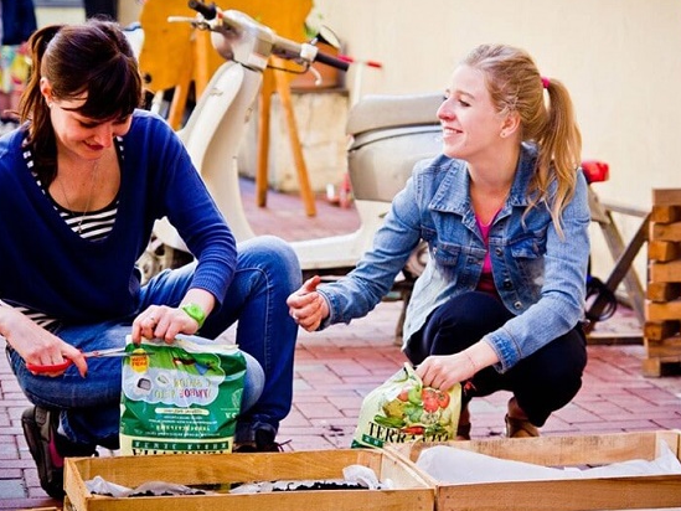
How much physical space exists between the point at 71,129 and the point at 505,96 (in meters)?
1.14

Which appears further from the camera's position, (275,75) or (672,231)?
(275,75)

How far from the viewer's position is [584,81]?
746cm

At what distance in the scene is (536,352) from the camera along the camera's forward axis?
3.72 metres

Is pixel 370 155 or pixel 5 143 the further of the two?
pixel 370 155

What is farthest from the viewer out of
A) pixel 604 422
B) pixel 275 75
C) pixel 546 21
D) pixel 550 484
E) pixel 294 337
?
pixel 275 75

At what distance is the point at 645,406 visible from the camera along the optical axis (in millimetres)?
4947

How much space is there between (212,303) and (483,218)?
81 centimetres

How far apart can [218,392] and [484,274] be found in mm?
965

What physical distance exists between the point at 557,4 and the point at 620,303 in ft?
5.73

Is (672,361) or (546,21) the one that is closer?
(672,361)

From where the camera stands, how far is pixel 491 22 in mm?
8553

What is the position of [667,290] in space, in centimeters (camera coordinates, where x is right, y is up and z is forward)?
(128, -14, 546)

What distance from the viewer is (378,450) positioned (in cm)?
332

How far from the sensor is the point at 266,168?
10169 mm

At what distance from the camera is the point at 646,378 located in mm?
5402

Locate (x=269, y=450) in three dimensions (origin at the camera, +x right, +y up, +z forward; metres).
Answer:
(-0.18, -0.50, 3.59)

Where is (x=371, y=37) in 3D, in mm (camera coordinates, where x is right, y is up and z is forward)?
(246, 1729, 11169)

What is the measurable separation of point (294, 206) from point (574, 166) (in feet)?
21.5

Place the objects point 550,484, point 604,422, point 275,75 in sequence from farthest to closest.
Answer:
point 275,75
point 604,422
point 550,484

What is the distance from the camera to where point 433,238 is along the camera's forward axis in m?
3.90

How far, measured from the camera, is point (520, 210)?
12.4 ft

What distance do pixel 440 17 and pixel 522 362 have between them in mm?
6090
